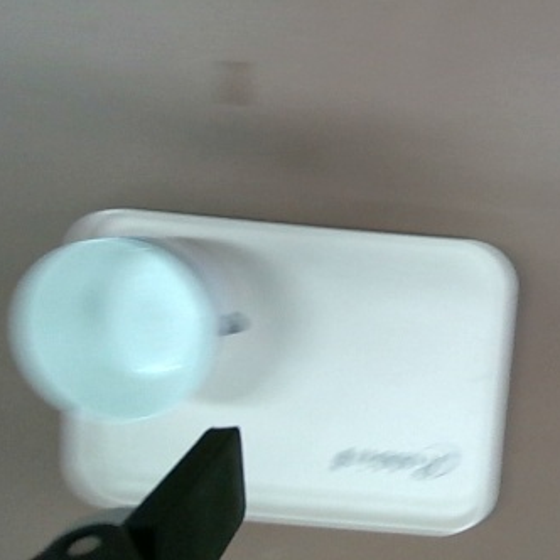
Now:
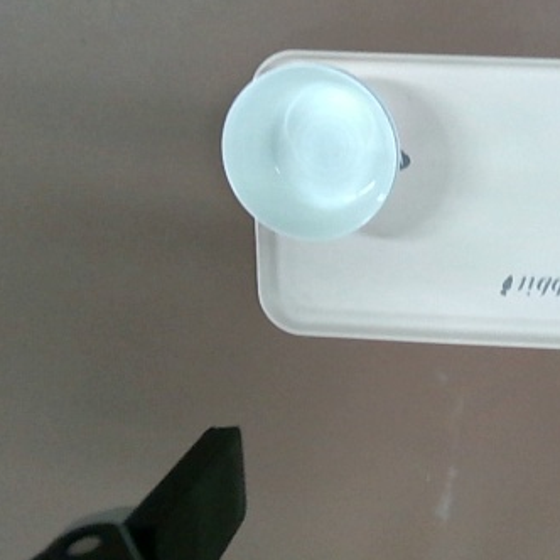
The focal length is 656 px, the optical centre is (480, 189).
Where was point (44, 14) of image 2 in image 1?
out of view
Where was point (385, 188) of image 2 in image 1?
[204, 361]
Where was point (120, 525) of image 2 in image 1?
on the gripper
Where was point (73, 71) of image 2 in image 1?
out of view
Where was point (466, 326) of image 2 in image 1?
[297, 502]
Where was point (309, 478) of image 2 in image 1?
out of view
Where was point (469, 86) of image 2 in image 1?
[306, 253]
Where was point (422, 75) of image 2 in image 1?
[256, 238]
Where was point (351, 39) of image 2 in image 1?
[182, 197]
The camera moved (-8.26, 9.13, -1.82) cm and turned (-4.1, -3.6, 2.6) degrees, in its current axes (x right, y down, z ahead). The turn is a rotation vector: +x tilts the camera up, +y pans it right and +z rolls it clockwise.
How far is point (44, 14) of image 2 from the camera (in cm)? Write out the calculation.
Match in image 1: out of view, so can't triangulate
Depth ~ 48.6 cm
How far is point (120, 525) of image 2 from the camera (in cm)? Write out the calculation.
Match in image 1: it moves with the camera, so can't triangulate
Depth ~ 10.8 cm
